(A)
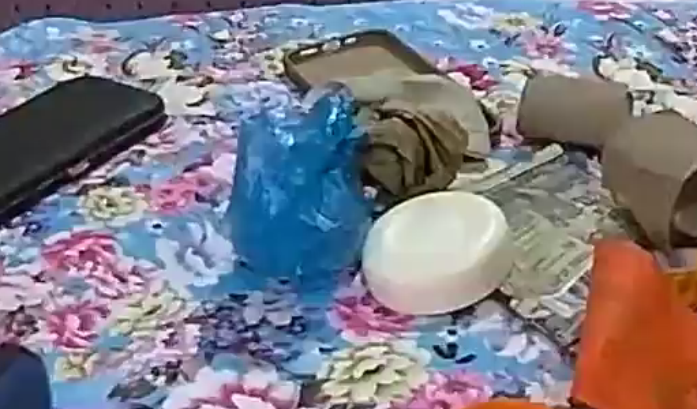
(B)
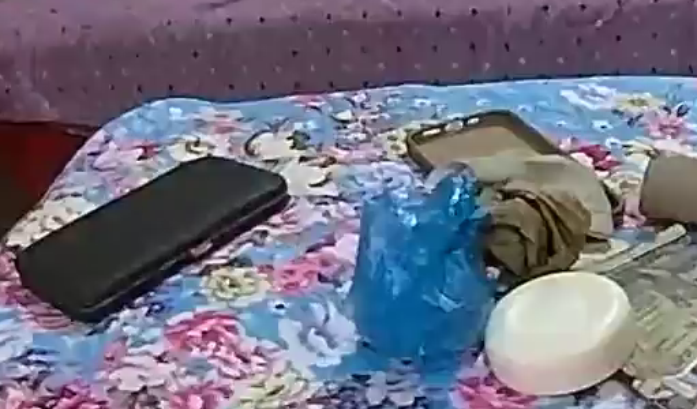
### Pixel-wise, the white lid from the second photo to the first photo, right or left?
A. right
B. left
B

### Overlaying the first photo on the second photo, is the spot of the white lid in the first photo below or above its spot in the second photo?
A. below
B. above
B

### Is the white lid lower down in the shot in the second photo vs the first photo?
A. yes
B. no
A

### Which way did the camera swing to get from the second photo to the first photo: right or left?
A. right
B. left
A

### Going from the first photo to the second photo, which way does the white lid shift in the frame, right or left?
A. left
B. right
B

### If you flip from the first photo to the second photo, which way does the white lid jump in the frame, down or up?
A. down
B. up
A

